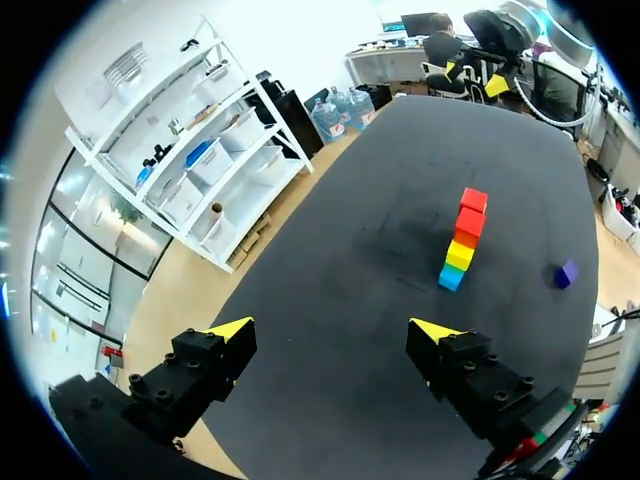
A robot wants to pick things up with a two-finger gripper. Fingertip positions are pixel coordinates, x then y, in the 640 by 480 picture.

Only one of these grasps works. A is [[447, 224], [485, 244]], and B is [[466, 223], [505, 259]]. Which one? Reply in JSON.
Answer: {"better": "A", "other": "finger_hits_object"}

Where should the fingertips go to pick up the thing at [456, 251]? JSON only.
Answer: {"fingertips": [[446, 225], [487, 240]]}

